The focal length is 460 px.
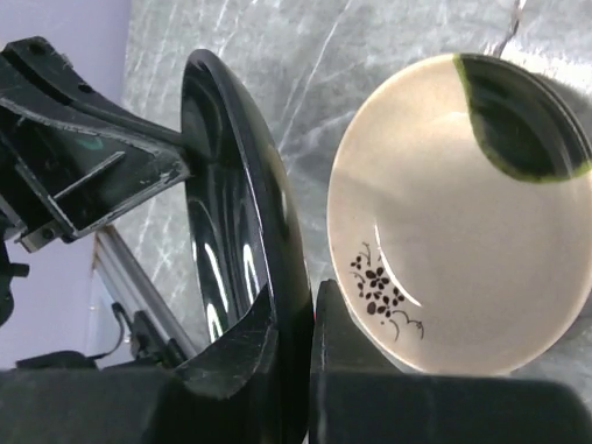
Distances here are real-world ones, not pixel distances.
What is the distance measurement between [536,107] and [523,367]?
0.393 feet

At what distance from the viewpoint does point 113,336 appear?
2.309 ft

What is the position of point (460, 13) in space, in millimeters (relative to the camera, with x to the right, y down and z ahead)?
(82, -104, 225)

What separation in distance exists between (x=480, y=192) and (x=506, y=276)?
0.04 metres

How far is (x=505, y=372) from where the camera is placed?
7.89 inches

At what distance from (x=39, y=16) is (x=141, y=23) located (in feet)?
0.40

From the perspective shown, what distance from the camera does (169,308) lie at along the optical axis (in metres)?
0.53

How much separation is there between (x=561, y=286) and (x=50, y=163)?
0.819 feet

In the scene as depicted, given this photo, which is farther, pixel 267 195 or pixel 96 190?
pixel 96 190

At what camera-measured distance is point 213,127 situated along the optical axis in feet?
0.63

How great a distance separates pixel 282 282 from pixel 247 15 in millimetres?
327

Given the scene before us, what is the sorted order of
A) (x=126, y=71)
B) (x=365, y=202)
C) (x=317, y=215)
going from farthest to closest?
(x=126, y=71) → (x=317, y=215) → (x=365, y=202)

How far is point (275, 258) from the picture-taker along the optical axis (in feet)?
0.33

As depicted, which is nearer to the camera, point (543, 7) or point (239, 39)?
point (543, 7)

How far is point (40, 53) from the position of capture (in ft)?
0.82

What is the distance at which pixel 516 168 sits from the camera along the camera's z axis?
0.640 ft

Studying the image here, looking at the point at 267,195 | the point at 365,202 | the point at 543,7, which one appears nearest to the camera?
the point at 267,195

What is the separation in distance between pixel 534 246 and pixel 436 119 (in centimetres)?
7.8

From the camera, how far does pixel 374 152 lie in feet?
0.85

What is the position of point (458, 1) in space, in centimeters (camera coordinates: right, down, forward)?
(8.1, -11.0, 22.5)

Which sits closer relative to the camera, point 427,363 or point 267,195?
point 267,195

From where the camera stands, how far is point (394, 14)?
0.26 metres

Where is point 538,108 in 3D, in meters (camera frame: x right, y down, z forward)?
(0.094, -0.044, 0.173)
